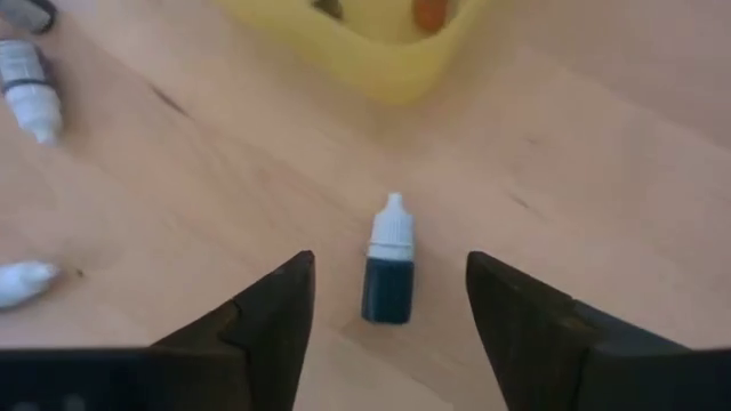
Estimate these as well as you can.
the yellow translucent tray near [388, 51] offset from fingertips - 0 mm left, 61 mm up, 75 mm forward
